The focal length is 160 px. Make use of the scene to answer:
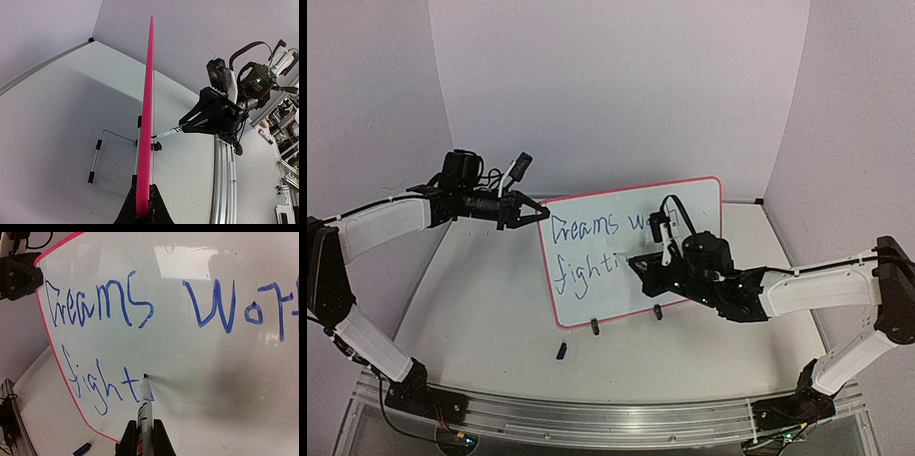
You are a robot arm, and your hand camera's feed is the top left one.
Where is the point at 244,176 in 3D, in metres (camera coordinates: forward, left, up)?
(0.497, -0.387, -0.262)

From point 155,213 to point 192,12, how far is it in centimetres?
75.3

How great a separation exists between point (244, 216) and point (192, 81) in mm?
659

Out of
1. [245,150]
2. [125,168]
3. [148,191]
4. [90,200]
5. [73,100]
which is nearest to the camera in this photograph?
[148,191]

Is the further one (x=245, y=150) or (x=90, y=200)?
(x=245, y=150)

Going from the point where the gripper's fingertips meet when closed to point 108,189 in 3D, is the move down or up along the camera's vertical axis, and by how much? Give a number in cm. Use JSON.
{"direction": "down", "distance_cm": 12.8}

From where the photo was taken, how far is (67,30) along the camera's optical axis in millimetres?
588

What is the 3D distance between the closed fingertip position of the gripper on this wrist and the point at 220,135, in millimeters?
241

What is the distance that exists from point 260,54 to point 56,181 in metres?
0.90

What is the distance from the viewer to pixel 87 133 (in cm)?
39.4

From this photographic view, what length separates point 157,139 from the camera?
0.48 meters

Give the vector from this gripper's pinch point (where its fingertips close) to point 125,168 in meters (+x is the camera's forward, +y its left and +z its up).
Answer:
(0.277, 0.049, -0.096)

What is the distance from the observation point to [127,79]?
627 mm

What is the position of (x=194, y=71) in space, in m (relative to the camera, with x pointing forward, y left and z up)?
(0.757, -0.248, 0.191)

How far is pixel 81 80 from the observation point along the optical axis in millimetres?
524

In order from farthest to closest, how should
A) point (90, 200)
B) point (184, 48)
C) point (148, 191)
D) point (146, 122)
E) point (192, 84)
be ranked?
point (192, 84) → point (184, 48) → point (90, 200) → point (146, 122) → point (148, 191)

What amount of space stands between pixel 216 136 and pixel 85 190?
0.52 metres

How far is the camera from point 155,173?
0.39 m

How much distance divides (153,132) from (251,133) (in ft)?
2.03

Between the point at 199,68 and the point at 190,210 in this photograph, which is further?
the point at 199,68

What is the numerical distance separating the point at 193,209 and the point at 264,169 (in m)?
0.49

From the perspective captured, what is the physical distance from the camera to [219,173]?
463 mm

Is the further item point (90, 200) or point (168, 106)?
point (168, 106)

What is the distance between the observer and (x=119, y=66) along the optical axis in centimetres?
67.0

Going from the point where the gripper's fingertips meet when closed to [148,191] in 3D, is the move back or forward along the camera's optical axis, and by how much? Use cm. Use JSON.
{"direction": "back", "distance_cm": 2.5}

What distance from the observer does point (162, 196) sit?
35.4cm

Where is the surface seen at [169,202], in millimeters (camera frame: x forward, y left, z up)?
(350, -61, -232)
